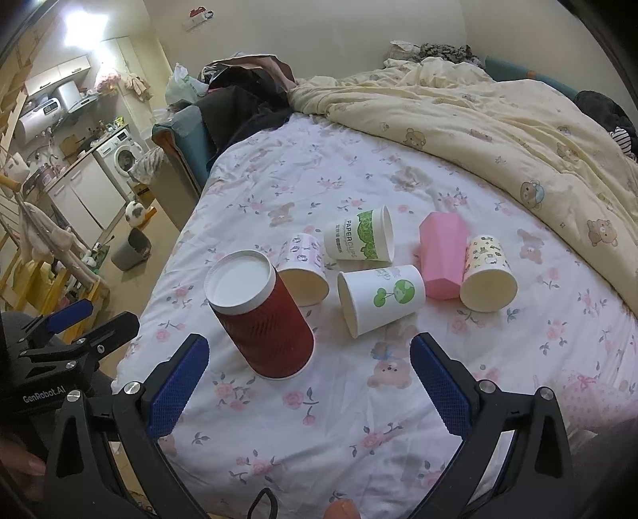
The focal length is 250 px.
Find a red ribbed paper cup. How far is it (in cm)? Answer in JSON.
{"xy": [261, 314], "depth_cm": 17.8}
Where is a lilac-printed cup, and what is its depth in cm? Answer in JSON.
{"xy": [302, 270], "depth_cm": 26.3}
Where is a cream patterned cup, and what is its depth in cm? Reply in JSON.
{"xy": [486, 274], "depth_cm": 20.4}
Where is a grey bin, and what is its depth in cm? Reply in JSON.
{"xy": [132, 249], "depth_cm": 121.5}
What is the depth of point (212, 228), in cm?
42.2
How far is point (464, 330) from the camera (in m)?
0.23
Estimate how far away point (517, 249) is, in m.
0.26
